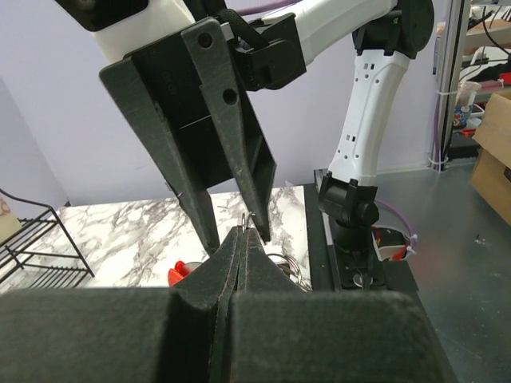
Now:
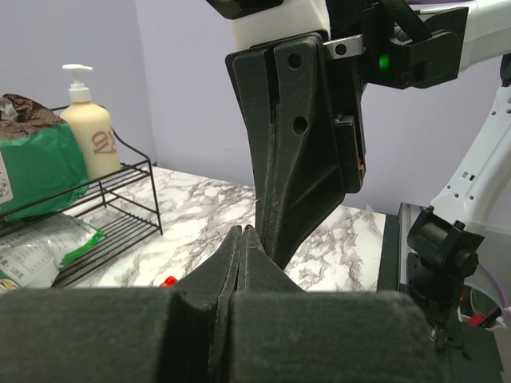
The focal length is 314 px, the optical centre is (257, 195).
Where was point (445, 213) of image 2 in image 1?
[341, 175]
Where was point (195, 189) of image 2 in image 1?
[117, 218]
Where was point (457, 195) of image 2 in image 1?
[346, 157]
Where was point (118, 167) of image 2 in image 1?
[19, 226]
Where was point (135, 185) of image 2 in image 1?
[50, 234]
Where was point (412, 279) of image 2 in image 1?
[335, 239]
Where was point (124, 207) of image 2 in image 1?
[44, 261]
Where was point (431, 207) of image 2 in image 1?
[330, 172]
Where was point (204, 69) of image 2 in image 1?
[86, 94]
